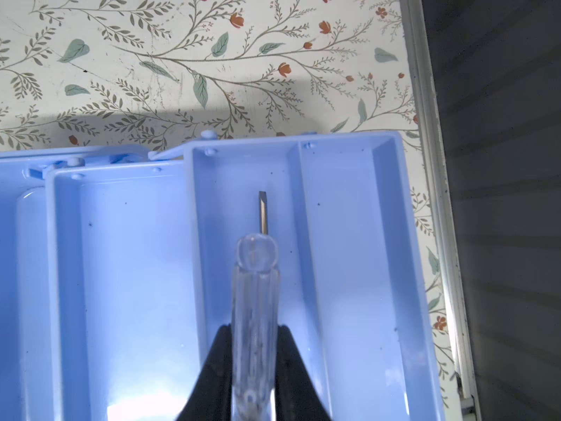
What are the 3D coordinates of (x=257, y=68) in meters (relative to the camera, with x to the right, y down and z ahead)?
(-0.027, -0.151, 0.264)

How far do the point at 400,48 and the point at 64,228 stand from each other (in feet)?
1.270

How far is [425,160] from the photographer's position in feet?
1.048

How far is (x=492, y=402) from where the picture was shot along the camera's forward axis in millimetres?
346

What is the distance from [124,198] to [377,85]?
11.84 inches

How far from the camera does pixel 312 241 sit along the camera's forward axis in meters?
0.136

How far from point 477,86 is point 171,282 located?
0.408 m

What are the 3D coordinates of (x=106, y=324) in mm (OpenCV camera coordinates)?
(-101, 62, 127)

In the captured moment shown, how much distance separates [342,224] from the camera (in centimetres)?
14.6

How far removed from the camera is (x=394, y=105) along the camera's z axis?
30.3 cm

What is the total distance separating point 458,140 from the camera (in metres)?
0.353

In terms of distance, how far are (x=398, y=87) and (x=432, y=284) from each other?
0.225 m

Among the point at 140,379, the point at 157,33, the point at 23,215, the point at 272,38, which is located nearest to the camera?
the point at 140,379

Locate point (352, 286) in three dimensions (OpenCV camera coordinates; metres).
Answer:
(0.041, 0.042, 0.145)

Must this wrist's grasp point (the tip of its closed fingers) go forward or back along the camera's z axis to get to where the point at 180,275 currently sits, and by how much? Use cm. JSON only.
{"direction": "forward", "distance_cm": 4.5}

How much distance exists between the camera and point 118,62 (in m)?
0.226

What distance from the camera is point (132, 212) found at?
13.7 cm

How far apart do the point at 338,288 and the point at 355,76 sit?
0.826 feet

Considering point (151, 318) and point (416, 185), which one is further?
point (416, 185)

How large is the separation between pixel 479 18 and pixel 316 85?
21.9 centimetres

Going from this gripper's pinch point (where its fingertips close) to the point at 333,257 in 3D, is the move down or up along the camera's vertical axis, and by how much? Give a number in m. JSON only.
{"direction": "up", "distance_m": 0.023}

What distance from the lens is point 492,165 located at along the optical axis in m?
0.316

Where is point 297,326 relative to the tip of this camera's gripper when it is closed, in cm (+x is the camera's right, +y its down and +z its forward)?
(2.1, 1.5, 4.6)

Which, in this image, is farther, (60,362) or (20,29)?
(20,29)

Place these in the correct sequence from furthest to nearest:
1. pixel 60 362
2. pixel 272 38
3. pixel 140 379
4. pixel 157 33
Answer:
pixel 272 38, pixel 157 33, pixel 140 379, pixel 60 362

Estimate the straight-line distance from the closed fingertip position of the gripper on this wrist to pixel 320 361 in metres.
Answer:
0.056

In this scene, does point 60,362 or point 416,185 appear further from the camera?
point 416,185
